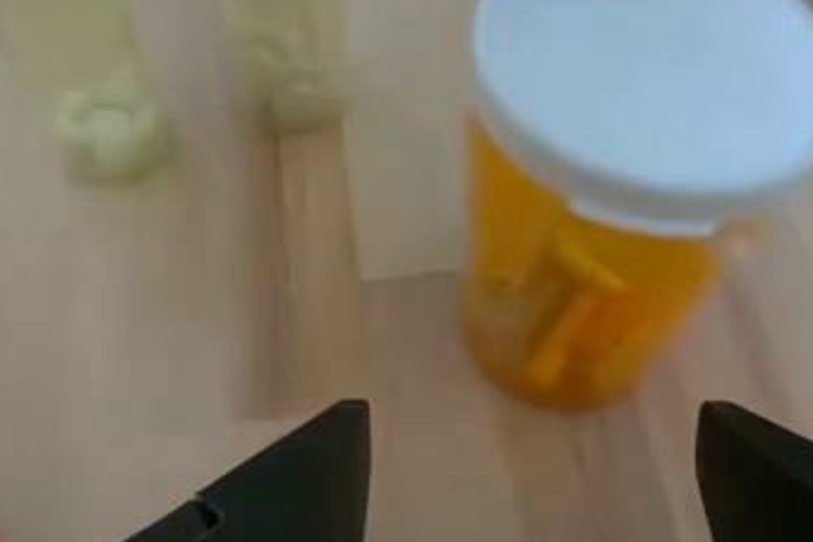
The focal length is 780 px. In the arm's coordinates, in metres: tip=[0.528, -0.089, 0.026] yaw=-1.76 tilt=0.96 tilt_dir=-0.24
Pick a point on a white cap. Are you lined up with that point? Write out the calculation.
White cap: pixel (658, 65)
Going straight down, the gripper lands at: (524, 492)
Gap right in the image ≈ 0.008 m
Gap up in the image ≈ 0.028 m
Image right, in the arm's axes = (cos(yaw), sin(yaw)) = (cos(-1.76), sin(-1.76)) = (-0.188, -0.982)
Image up, in the arm's axes = (-sin(yaw), cos(yaw)) = (0.982, -0.188)
Move = gap right × image right + gap up × image up = 0.008 × (-0.188, -0.982) + 0.028 × (0.982, -0.188) = (0.026, -0.013) m
New position = tip + move = (0.528, -0.089) + (0.026, -0.013) = (0.554, -0.102) m
Distance to move = √(0.026² + (-0.013)²) = 0.029 m
Lined up (within 0.02 m)? 0.029 ≥ 0.02, so no
